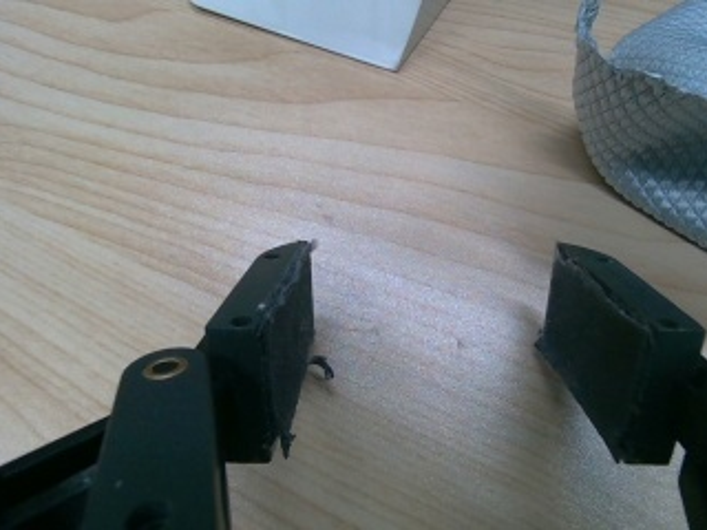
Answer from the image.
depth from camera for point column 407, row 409 around 10.0 cm
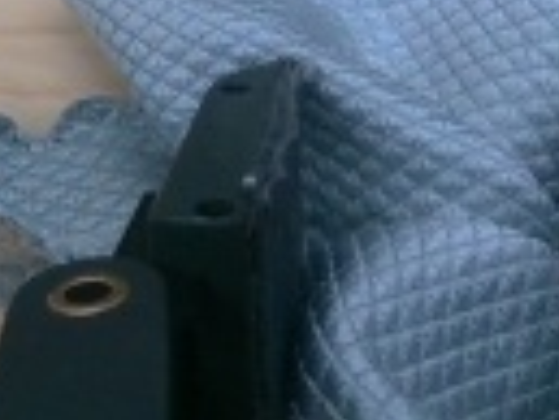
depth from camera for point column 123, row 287 around 7.2 cm
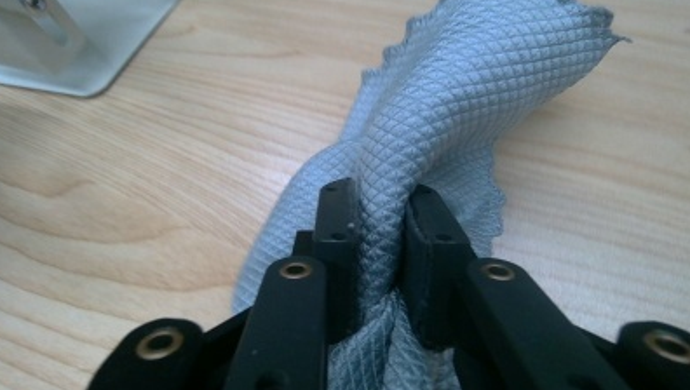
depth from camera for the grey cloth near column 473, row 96 around 9.4 cm
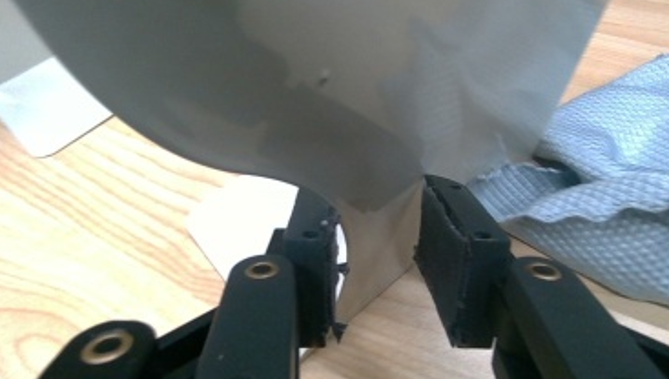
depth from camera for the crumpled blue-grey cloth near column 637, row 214 around 13.3 cm
